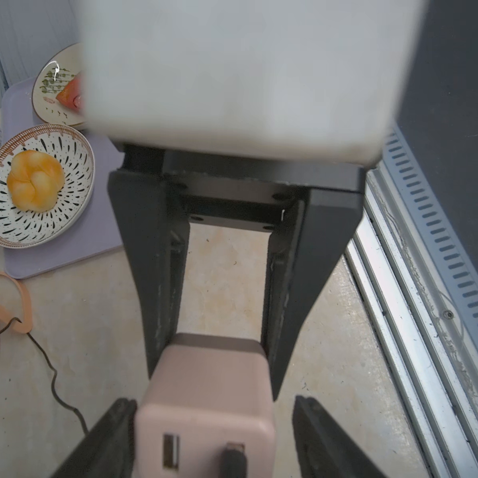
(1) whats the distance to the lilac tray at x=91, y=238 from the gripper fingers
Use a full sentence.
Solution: From the end effector fingertips to the lilac tray at x=91, y=238 it is 36.4 centimeters.
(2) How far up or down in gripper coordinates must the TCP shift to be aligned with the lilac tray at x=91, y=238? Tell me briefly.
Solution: It's 7.8 centimeters down.
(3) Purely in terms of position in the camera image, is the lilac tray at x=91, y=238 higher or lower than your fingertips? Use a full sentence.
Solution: In the camera image, the lilac tray at x=91, y=238 appears higher than the fingertips.
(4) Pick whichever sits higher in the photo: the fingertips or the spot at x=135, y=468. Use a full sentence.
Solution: The fingertips are higher in the photo.
